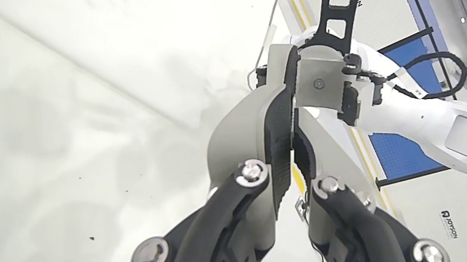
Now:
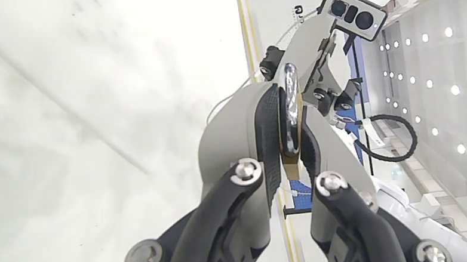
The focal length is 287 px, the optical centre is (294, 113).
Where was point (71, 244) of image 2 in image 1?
[114, 188]
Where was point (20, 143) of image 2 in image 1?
[46, 97]
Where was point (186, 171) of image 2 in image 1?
hidden
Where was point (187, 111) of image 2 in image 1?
[223, 73]
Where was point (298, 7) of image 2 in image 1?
out of view
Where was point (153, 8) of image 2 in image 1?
out of view
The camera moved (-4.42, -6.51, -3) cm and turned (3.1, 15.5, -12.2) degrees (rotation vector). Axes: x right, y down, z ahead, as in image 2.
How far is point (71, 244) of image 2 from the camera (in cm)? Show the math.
In image 1: (114, 188)
Lens distortion: too large to triangulate
Estimated depth ≈ 20.5 cm
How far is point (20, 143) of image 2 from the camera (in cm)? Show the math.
In image 1: (46, 97)
Lens distortion: too large to triangulate
Estimated depth ≈ 17.7 cm
